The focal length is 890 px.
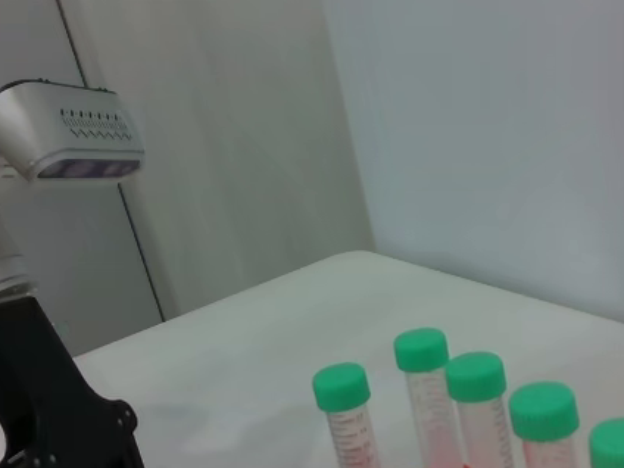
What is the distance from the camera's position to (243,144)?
152.0cm

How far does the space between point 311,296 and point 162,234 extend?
1.395 metres

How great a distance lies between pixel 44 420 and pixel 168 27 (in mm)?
1315

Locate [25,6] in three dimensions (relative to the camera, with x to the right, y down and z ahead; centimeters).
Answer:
(-68.1, -54.0, 217.6)

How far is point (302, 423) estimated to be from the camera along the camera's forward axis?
58.4 centimetres

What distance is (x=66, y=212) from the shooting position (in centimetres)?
230.7

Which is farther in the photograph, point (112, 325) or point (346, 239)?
point (112, 325)

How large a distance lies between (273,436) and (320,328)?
170mm

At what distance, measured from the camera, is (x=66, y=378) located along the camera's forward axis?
443 mm

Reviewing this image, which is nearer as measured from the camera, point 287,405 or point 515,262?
point 287,405

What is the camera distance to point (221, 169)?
1654mm

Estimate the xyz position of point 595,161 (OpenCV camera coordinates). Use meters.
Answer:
(0.189, -0.048, 0.598)

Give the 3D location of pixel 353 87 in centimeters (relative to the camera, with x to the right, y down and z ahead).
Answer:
(4.0, -13.8, 84.6)

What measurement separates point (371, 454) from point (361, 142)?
549 millimetres

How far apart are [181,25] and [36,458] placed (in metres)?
1.266

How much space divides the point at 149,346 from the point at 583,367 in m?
0.380

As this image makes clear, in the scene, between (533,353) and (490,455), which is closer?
(490,455)

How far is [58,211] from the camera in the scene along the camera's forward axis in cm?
229.7

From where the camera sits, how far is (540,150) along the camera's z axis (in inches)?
25.30

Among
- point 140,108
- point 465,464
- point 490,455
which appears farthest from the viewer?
point 140,108

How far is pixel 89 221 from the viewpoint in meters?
2.335

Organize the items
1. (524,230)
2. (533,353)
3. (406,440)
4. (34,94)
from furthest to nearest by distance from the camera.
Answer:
1. (524,230)
2. (533,353)
3. (406,440)
4. (34,94)

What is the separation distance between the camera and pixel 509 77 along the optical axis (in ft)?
2.122
